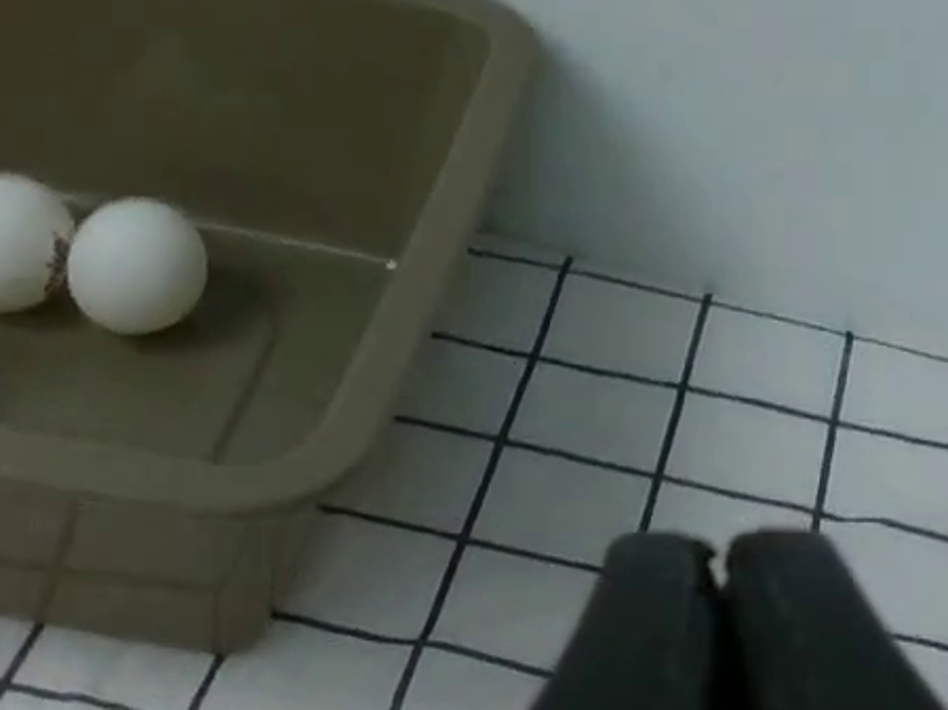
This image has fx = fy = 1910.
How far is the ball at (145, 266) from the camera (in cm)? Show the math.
Physical span: about 3.9 cm
Edges: (66, 266), (207, 266)
Span in the image = 207 - 66 = 141 px
Depth = focal length * physical span / span in the image = 1910 * 3.9 / 141 = 52.8 cm
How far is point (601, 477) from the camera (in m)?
0.56
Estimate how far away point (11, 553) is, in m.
0.47
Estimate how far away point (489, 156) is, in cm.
52.8
